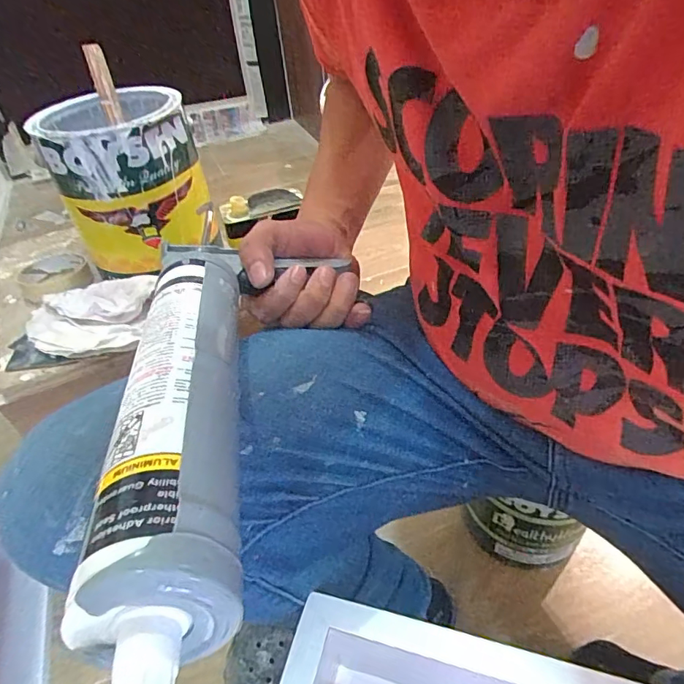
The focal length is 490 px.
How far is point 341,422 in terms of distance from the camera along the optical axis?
31.1 centimetres

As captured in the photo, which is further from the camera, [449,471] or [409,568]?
[409,568]

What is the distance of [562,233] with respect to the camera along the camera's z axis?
0.739ft

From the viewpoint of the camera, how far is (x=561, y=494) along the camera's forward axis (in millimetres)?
352

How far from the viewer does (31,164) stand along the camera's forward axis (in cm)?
176.0

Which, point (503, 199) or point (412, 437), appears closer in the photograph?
point (503, 199)

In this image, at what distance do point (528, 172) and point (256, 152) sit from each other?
1827 mm

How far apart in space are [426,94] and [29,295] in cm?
59.6

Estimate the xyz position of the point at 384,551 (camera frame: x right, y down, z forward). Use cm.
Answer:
(4.0, 19.7, 46.2)

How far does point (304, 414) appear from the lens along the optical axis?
0.299m

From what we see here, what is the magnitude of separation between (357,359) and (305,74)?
5.689ft

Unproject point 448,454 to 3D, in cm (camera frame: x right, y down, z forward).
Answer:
(7.5, 8.0, 34.6)

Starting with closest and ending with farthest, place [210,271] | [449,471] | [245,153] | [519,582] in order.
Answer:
1. [210,271]
2. [449,471]
3. [519,582]
4. [245,153]

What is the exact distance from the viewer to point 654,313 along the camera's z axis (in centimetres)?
20.4

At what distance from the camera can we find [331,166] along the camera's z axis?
0.437 m

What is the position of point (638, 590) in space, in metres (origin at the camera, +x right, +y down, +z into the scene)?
(0.377, 0.316, 0.624)

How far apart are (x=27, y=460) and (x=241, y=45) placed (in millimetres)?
1968

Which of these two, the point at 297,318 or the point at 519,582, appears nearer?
the point at 297,318

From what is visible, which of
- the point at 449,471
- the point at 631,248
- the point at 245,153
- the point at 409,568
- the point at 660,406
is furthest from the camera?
the point at 245,153

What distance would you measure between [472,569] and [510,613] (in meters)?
0.065

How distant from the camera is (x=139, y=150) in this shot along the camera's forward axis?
0.501m

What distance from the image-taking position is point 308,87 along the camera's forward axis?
5.883ft

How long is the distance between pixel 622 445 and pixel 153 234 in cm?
50.2
